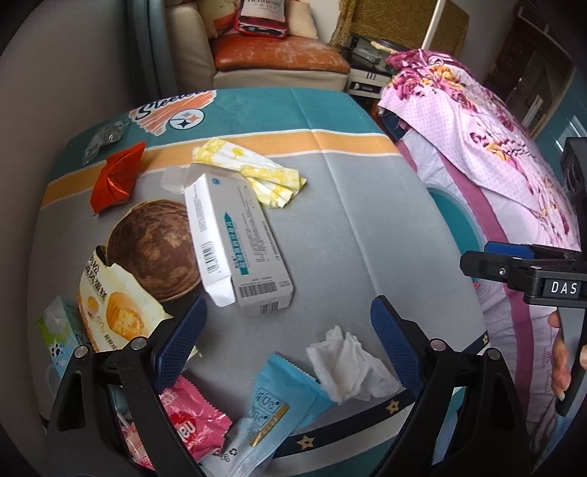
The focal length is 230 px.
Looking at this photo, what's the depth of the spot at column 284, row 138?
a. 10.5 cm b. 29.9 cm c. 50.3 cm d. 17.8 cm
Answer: b.
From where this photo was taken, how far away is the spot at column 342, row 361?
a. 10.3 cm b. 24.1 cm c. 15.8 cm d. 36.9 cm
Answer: c.
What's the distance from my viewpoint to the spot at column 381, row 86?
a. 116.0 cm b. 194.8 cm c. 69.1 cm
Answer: a.
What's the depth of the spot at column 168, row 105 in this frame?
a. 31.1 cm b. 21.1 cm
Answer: a.
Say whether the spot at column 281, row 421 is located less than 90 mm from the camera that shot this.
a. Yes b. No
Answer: b.
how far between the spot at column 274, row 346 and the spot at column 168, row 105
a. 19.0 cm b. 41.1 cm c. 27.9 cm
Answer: b.
